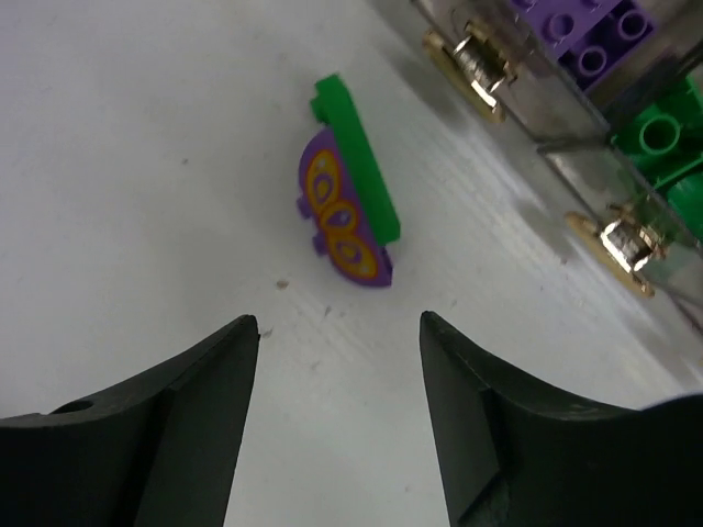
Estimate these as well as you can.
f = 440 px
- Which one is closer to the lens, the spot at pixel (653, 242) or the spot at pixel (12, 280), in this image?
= spot at pixel (653, 242)
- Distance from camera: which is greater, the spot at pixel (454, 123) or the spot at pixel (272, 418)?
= spot at pixel (272, 418)
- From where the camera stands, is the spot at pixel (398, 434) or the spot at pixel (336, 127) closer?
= spot at pixel (336, 127)
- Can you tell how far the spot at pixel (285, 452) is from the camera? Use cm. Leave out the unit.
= 22.6
